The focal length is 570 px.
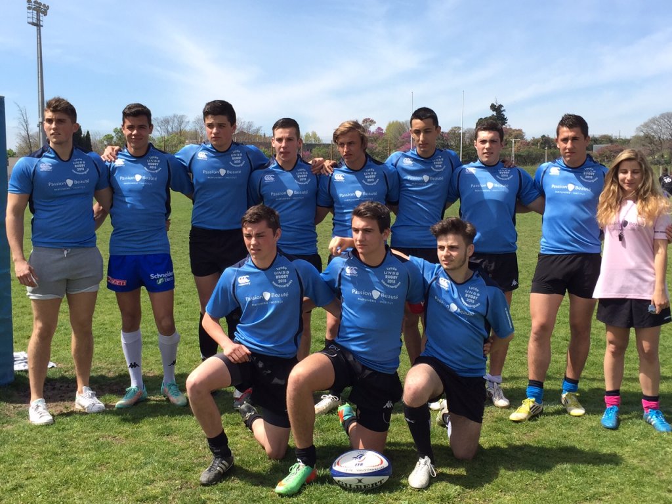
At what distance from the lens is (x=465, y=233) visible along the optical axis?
370 cm

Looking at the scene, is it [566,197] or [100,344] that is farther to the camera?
[100,344]

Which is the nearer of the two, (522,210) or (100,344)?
(522,210)

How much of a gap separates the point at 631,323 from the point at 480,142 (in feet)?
5.92

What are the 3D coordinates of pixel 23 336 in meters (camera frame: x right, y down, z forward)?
(-3.73, 1.02, 6.86)

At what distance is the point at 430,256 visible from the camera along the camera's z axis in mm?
4691

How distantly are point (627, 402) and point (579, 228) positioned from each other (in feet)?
5.15

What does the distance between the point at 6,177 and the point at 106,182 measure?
918 mm

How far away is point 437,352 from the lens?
3809mm

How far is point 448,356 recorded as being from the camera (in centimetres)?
376

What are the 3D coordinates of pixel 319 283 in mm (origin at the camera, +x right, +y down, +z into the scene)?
(-107, 207, 3816)

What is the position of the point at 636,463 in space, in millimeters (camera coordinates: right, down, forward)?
(1933, 1359, 3689)

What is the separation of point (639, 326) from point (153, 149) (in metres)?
4.07

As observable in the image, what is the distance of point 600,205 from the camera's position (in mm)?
4340

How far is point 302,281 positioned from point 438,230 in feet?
3.09

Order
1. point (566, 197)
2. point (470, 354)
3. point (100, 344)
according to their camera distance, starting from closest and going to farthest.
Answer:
point (470, 354) → point (566, 197) → point (100, 344)

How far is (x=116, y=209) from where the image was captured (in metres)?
4.67

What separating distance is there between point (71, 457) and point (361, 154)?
3015mm

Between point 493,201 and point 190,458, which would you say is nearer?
point 190,458

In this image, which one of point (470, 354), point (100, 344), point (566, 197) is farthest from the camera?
point (100, 344)

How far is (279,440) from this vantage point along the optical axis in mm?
3740

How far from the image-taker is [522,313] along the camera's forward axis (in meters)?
7.94

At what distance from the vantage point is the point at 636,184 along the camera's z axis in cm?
423
